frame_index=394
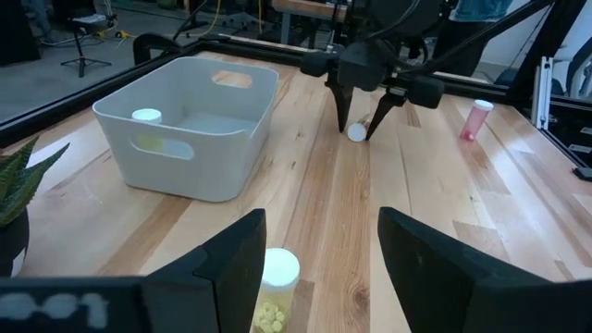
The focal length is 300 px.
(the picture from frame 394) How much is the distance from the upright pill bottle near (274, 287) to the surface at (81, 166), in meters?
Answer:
about 0.275 metres
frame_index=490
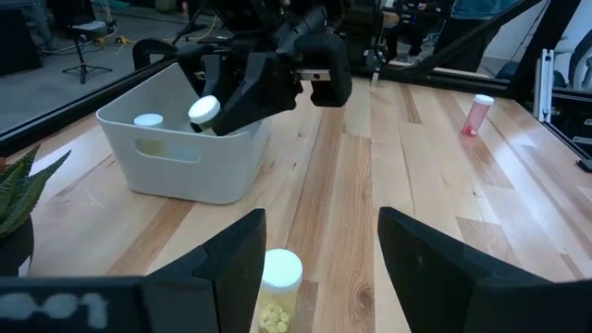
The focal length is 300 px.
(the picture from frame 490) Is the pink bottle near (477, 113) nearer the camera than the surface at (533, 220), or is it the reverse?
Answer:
the surface at (533, 220)
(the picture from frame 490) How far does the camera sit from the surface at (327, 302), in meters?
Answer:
about 0.231 metres
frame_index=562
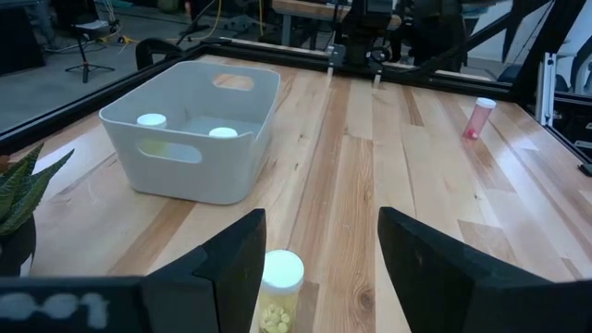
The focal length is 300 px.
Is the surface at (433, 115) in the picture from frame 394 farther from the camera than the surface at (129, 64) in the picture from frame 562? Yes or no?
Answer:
no
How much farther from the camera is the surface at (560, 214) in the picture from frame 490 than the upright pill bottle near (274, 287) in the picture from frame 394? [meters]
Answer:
0.172 metres
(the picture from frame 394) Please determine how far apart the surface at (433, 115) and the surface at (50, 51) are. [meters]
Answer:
about 3.959 metres
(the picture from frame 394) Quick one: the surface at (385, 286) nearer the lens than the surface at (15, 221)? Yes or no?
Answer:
no
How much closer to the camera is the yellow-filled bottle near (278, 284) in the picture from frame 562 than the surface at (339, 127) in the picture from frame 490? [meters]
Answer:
0.297 metres
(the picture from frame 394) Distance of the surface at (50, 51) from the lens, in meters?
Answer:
about 3.085 metres
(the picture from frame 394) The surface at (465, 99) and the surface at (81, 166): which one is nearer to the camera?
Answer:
the surface at (81, 166)
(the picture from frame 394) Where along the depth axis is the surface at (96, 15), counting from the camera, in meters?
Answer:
about 3.514 metres
